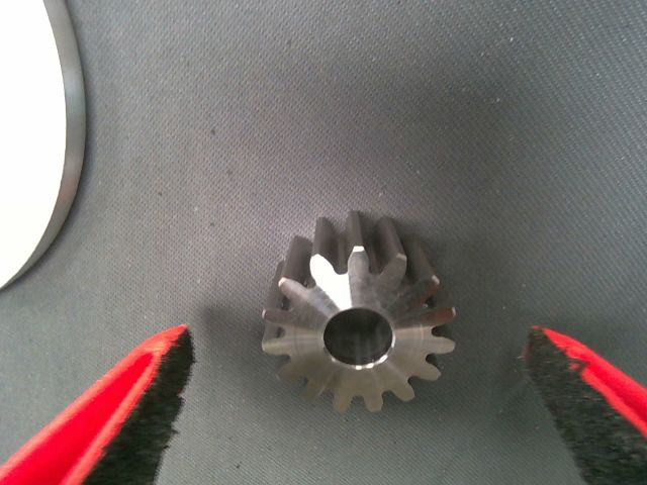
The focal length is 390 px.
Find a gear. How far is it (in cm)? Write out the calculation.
Location: (338, 337)
Edge pixels: (321, 393), (401, 239)
Apparent size = √((401 − 321)² + (393 − 239)²) = 174 px
True size ≈ 4.2 cm
Depth = focal length × true size / apparent size = 390 × 4.2 / 174 = 9.4 cm
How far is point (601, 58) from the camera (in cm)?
8.4
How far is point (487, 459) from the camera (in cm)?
12.9
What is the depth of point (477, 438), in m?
0.13
